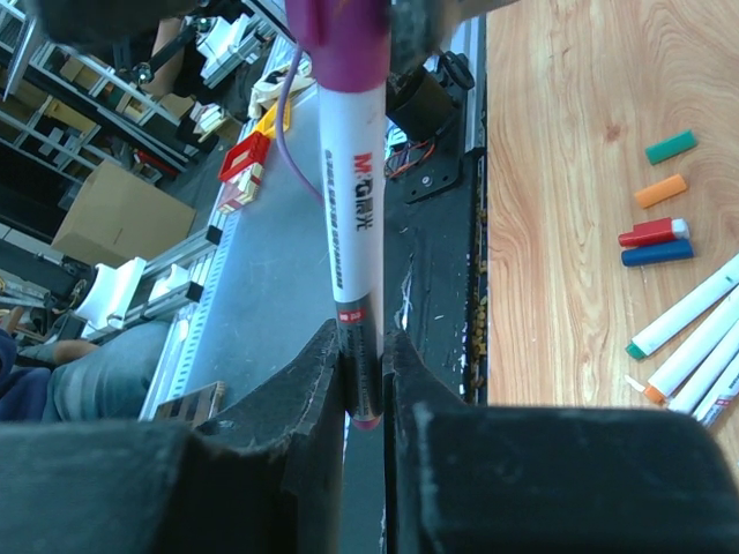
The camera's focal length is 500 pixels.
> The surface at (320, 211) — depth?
About 25.7in from the camera.
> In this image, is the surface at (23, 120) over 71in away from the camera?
yep
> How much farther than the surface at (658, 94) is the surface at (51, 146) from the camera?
Something like 159.5in.
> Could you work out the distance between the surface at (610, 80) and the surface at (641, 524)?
About 18.2in apart.
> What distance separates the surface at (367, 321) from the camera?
Looks like 4.2in.
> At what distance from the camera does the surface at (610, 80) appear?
Estimated at 16.1in.
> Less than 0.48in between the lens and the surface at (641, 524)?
nope
